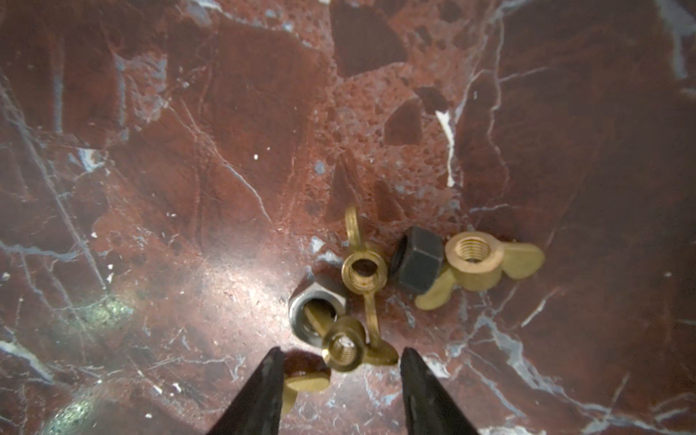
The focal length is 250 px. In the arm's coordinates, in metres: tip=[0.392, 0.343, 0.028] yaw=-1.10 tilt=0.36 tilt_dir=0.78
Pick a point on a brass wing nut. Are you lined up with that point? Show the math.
Brass wing nut: at (344, 349)
Where the gripper would land: (342, 357)
Gap right in the image ~ 0.001 m
Gap up in the image ~ 0.008 m
Image right, in the arm's axes = (cos(yaw), sin(yaw)) = (cos(-1.10), sin(-1.10)) = (0.454, -0.891)
Image up, in the arm's axes = (-sin(yaw), cos(yaw)) = (0.891, 0.454)
Move = gap right * image right + gap up * image up = 0.001 * (0.454, -0.891) + 0.008 * (0.891, 0.454) = (0.008, 0.003) m
Goal = tip + move = (0.392, 0.343) + (0.008, 0.003) = (0.400, 0.346) m
Length of the move = sqrt(0.008**2 + 0.003**2) = 0.009 m
Lined up (within 0.02 m)? 0.009 < 0.02, so yes
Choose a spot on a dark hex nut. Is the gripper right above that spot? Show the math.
Dark hex nut: at (417, 264)
Where the gripper would land: (342, 357)
Gap right in the image ~ 0.025 m
Gap up in the image ~ 0.038 m
Image right, in the arm's axes = (cos(yaw), sin(yaw)) = (cos(-1.10), sin(-1.10)) = (0.454, -0.891)
Image up, in the arm's axes = (-sin(yaw), cos(yaw)) = (0.891, 0.454)
Move = gap right * image right + gap up * image up = 0.025 * (0.454, -0.891) + 0.038 * (0.891, 0.454) = (0.045, -0.005) m
Goal = tip + move = (0.392, 0.343) + (0.045, -0.005) = (0.437, 0.338) m
Length of the move = sqrt(0.045**2 + (-0.005)**2) = 0.045 m
Lined up (within 0.02 m)? 0.045 >= 0.02, so no
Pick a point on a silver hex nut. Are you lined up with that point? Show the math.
Silver hex nut: at (297, 317)
Where the gripper would land: (342, 357)
Gap right in the image ~ -0.019 m
Gap up in the image ~ 0.013 m
Image right, in the arm's axes = (cos(yaw), sin(yaw)) = (cos(-1.10), sin(-1.10)) = (0.454, -0.891)
Image up, in the arm's axes = (-sin(yaw), cos(yaw)) = (0.891, 0.454)
Move = gap right * image right + gap up * image up = -0.019 * (0.454, -0.891) + 0.013 * (0.891, 0.454) = (0.003, 0.023) m
Goal = tip + move = (0.392, 0.343) + (0.003, 0.023) = (0.395, 0.366) m
Length of the move = sqrt(0.003**2 + 0.023**2) = 0.023 m
Lined up (within 0.02 m)? 0.023 >= 0.02, so no
